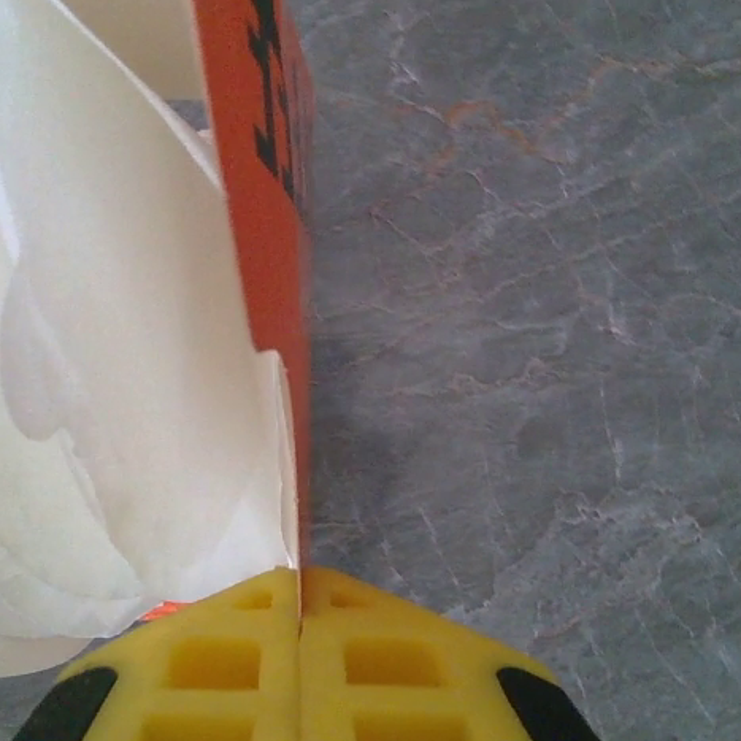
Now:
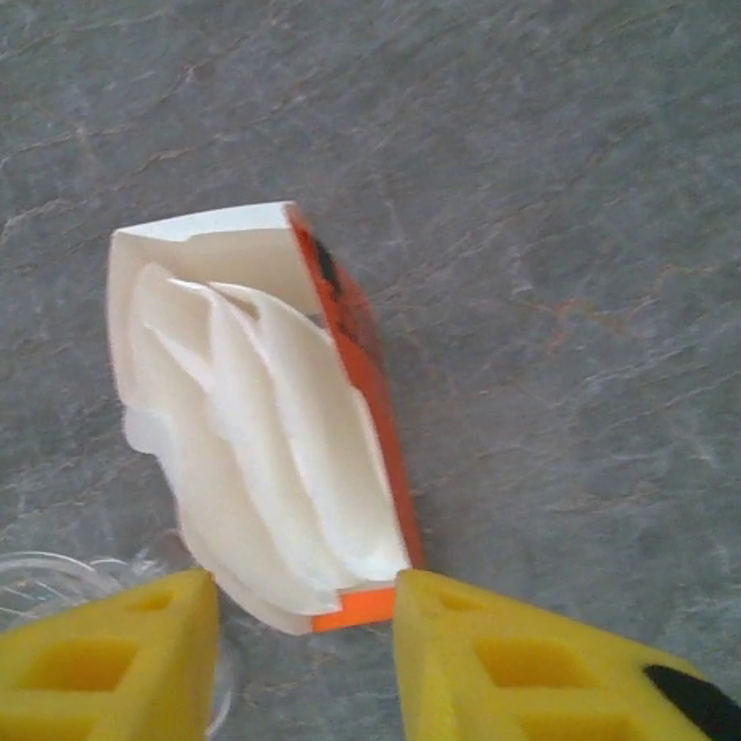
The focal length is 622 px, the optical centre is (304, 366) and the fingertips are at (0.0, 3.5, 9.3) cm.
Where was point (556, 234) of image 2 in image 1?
out of view
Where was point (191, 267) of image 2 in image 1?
out of view
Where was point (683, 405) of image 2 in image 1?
[598, 259]
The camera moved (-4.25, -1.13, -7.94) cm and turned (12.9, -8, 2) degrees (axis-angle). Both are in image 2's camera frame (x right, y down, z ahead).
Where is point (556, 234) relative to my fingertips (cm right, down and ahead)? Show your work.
Match in image 1: out of view, so can't triangulate
Estimated depth ≈ 28.6 cm
Right of the camera = (x - centre x) * depth / focal length = (556 - 304) * 28.6 / 622 = 11.6 cm
Down from the camera = (y - centre y) * depth / focal length = (234 - 366) * 28.6 / 622 = -6.1 cm
Offset = (right, down, depth) - fingertips = (11.6, -6.1, 28.6) - (0.0, 3.5, 9.3) = (11.6, -9.6, 19.3) cm
Between the fingers? no
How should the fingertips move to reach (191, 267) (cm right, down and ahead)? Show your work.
Match in image 1: out of view, so can't triangulate
Estimated depth ≈ 17.6 cm
Right of the camera = (x - centre x) * depth / focal length = (191 - 304) * 17.6 / 622 = -3.2 cm
Down from the camera = (y - centre y) * depth / focal length = (267 - 366) * 17.6 / 622 = -2.8 cm
Offset = (right, down, depth) - fingertips = (-3.2, -2.8, 17.6) - (0.0, 3.5, 9.3) = (-3.2, -6.3, 8.3) cm
Between the fingers? no
